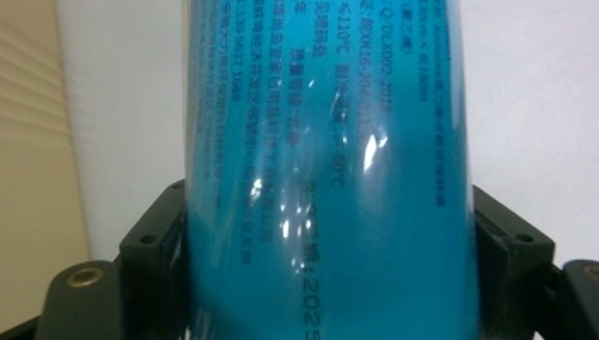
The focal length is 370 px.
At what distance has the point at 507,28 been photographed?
0.902 feet

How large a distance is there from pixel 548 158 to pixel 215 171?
0.291 m

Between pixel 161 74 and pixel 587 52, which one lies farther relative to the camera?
pixel 587 52

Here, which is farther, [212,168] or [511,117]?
[511,117]

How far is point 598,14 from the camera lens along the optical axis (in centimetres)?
28.5

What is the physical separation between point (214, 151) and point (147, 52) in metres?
0.203

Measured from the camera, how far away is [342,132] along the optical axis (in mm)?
64

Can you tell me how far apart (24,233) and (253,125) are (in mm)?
170

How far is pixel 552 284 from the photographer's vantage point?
7.2cm

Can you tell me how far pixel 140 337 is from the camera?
0.072 meters

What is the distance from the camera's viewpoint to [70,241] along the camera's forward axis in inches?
8.43

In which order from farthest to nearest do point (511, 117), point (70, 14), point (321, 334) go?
1. point (511, 117)
2. point (70, 14)
3. point (321, 334)

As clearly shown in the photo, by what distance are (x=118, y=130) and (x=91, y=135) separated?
18 millimetres

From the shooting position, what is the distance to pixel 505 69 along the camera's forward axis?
0.275 metres

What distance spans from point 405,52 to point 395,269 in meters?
0.038

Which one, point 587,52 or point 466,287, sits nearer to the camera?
point 466,287

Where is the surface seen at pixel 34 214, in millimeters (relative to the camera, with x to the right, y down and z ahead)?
(-136, 23, 183)

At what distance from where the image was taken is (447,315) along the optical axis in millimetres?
67

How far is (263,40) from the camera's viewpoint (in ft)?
0.219

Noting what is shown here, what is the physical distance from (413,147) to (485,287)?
3.6 centimetres

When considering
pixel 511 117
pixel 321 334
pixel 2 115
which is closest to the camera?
pixel 321 334

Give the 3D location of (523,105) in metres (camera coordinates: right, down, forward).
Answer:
(0.163, -0.047, 0.277)

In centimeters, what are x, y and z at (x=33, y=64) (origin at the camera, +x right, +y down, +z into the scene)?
(-14.3, -5.7, 19.3)
